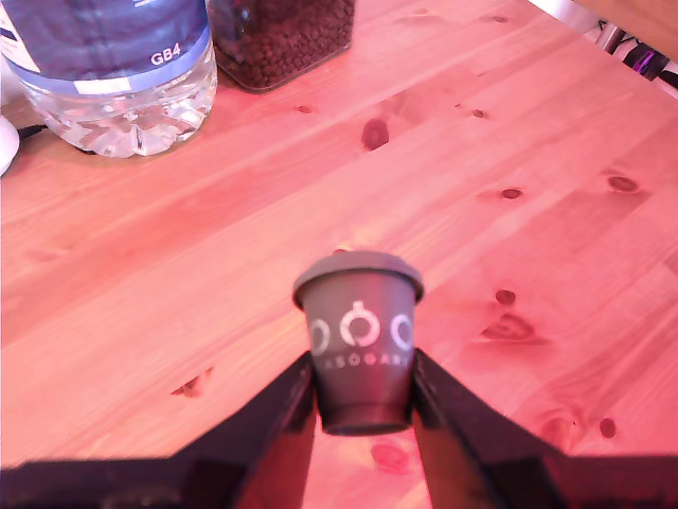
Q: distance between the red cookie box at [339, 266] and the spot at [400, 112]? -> The camera can't see the red cookie box from here.
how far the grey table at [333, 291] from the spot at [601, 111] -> This image doesn't seem to have a grey table in it.
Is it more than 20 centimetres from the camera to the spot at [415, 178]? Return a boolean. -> True
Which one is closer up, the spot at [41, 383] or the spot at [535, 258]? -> The spot at [41, 383].
